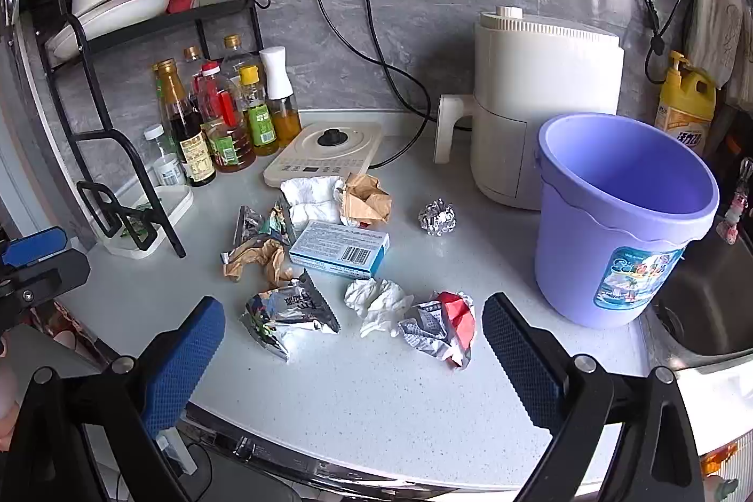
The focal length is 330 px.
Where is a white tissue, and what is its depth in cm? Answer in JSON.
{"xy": [377, 300], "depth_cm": 31.9}
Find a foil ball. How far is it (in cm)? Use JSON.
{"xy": [436, 218], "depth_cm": 38.9}
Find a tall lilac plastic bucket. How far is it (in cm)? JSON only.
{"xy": [632, 230], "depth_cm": 16.3}
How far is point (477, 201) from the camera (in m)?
0.46
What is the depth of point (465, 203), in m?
0.46
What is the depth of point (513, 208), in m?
0.43
